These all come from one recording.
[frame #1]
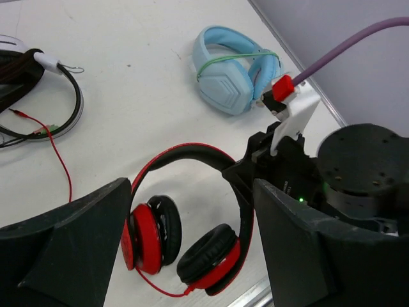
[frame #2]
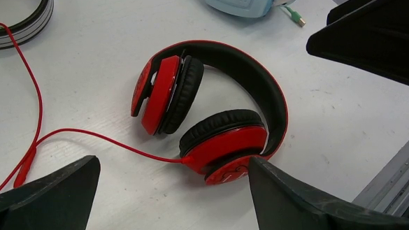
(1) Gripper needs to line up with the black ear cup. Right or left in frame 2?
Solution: right
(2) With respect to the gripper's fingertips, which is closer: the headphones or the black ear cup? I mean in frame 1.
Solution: the black ear cup
